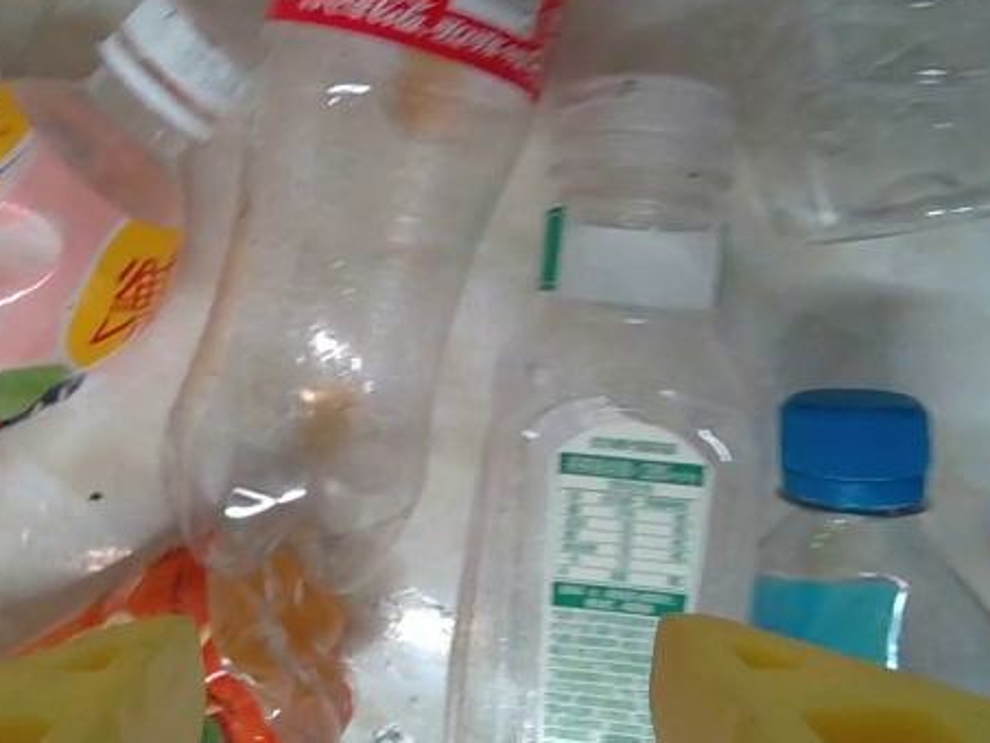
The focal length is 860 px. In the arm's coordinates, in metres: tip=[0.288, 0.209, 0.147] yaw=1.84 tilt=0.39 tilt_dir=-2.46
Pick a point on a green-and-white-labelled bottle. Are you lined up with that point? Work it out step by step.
Green-and-white-labelled bottle: at (608, 499)
Where the gripper would land: (492, 467)
Offset right in the image ≈ 0.023 m
Offset up in the image ≈ -0.004 m
Image right, in the arm's axes = (cos(yaw), sin(yaw)) = (cos(1.84), sin(1.84)) = (-0.266, 0.964)
Image up, in the arm's axes = (-sin(yaw), cos(yaw)) = (-0.964, -0.266)
Move = offset right · image right + offset up · image up = 0.023 · (-0.266, 0.964) + (-0.004) · (-0.964, -0.266) = (-0.002, 0.023) m
Target = tip + move = (0.288, 0.209) + (-0.002, 0.023) = (0.286, 0.232) m
Distance to move = √((-0.002)² + 0.023²) = 0.023 m
Lined up (within 0.02 m)? 0.023 ≥ 0.02, so no
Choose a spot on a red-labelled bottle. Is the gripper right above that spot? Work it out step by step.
Red-labelled bottle: at (359, 237)
Where the gripper would land: (492, 467)
Offset right in the image ≈ -0.030 m
Offset up in the image ≈ 0.048 m
Image right, in the arm's axes = (cos(yaw), sin(yaw)) = (cos(1.84), sin(1.84)) = (-0.266, 0.964)
Image up, in the arm's axes = (-sin(yaw), cos(yaw)) = (-0.964, -0.266)
Move = offset right · image right + offset up · image up = -0.030 · (-0.266, 0.964) + 0.048 · (-0.964, -0.266) = (-0.038, -0.042) m
Target = tip + move = (0.288, 0.209) + (-0.038, -0.042) = (0.250, 0.167) m
Distance to move = √((-0.038)² + (-0.042)²) = 0.057 m
Lined up (within 0.02 m)? 0.057 ≥ 0.02, so no
